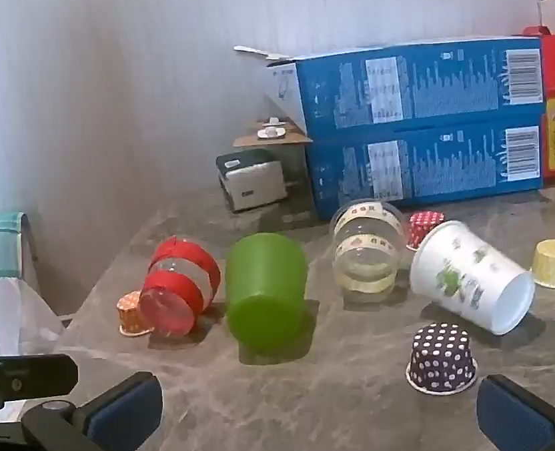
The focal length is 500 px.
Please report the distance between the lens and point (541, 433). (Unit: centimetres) 8.6 centimetres.
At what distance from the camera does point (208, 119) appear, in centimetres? 81.6 centimetres.
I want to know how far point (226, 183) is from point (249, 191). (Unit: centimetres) 3.5 centimetres.
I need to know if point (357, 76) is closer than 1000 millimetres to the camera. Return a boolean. True
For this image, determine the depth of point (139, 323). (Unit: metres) 0.438 metres.
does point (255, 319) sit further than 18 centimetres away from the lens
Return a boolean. True
